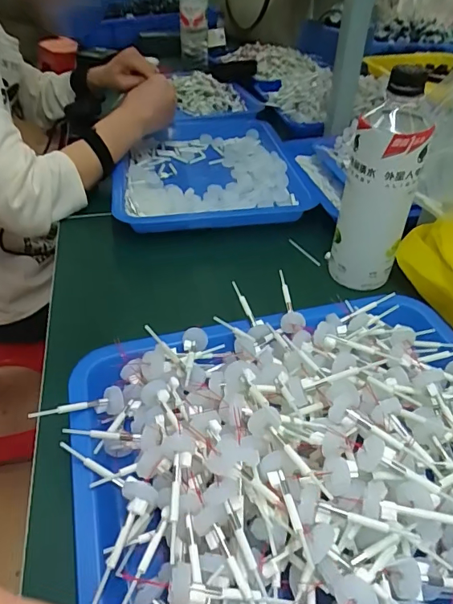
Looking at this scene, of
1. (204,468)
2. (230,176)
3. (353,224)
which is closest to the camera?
(204,468)

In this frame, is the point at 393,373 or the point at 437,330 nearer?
the point at 393,373

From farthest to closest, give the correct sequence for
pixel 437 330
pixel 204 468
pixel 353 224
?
pixel 353 224 → pixel 437 330 → pixel 204 468

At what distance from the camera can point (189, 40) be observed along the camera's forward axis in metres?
1.064

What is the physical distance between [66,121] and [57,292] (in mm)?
402

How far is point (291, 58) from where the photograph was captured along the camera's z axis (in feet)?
3.490

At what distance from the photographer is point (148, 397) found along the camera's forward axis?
0.350 metres

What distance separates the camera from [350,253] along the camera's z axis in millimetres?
487

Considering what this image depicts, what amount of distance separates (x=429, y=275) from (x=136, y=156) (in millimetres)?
483

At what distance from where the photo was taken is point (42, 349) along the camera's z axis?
885 mm

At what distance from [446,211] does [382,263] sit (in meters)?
0.087

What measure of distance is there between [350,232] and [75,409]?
313mm

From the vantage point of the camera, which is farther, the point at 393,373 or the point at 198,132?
the point at 198,132

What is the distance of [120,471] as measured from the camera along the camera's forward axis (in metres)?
0.306

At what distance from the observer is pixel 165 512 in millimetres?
280

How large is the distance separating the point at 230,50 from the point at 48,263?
75.1 centimetres

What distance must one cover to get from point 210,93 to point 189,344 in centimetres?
72.2

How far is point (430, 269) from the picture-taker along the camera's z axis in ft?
1.492

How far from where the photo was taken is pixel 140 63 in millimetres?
793

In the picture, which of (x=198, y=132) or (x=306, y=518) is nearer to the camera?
(x=306, y=518)

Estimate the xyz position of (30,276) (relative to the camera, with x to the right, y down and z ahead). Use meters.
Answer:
(-0.345, -0.044, 0.815)

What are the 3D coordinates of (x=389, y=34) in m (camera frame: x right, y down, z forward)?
(0.485, -0.794, 1.377)

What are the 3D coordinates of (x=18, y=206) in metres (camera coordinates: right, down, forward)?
(-0.247, -0.114, 0.550)
